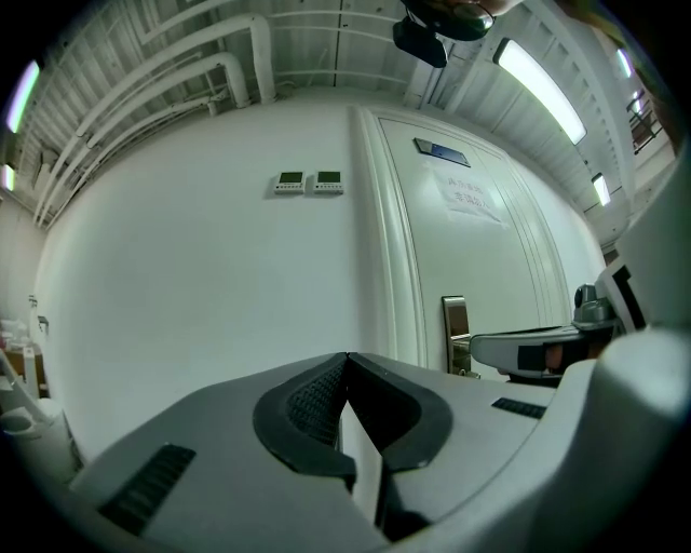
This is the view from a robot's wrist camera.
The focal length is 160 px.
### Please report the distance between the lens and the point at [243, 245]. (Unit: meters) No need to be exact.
approx. 0.37 meters

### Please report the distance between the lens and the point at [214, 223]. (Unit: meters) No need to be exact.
approx. 0.38 meters

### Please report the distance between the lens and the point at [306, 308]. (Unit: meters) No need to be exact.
approx. 0.34 meters

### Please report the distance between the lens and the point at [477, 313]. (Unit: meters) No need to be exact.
approx. 0.39 meters

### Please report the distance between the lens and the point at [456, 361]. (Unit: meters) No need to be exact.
approx. 0.33 meters

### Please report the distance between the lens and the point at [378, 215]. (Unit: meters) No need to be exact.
approx. 0.39 meters

